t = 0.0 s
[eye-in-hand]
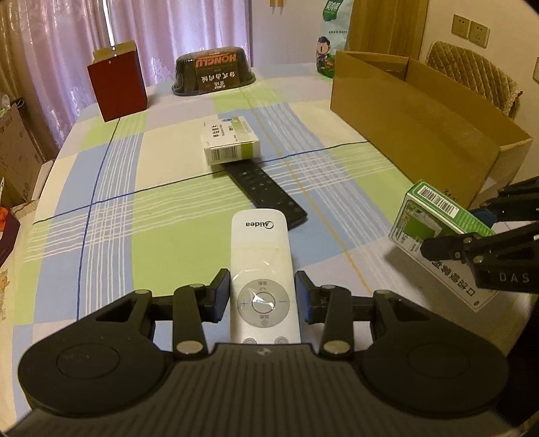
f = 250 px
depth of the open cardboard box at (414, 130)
28.2 cm

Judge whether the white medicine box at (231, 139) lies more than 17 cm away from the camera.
Yes

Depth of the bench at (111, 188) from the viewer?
31.8 cm

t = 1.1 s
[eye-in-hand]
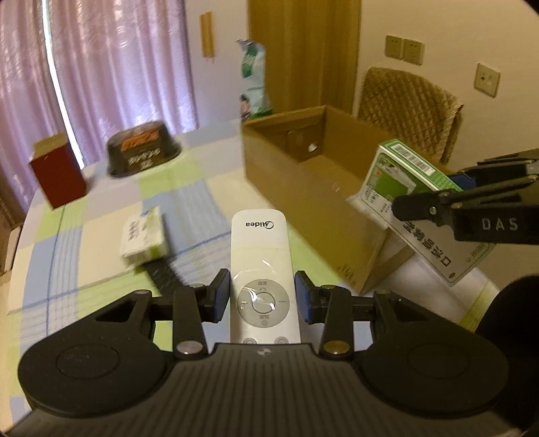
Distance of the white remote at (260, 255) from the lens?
16.1 cm

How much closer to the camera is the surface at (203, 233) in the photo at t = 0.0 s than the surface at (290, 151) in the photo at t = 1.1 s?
26.8 cm

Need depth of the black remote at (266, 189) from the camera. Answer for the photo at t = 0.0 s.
29.2 cm

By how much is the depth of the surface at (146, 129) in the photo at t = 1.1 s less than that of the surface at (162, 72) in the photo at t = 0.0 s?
69.1 cm

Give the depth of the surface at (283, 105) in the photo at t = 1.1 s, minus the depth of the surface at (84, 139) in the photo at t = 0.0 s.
43.1 cm

